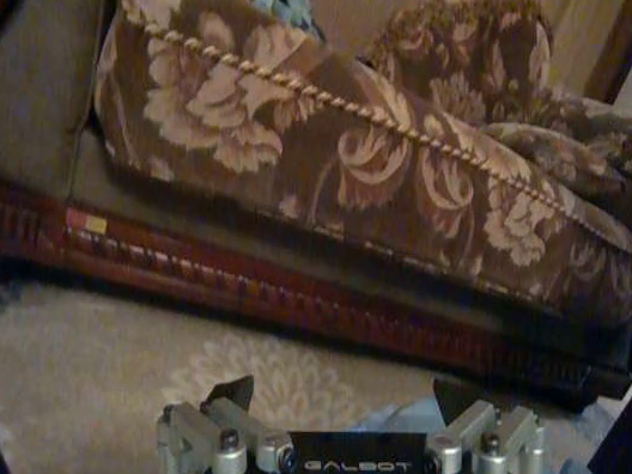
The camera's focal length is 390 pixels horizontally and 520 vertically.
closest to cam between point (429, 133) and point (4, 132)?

Should be point (4, 132).

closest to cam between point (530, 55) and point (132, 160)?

Should be point (132, 160).

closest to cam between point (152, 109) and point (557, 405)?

Should be point (152, 109).

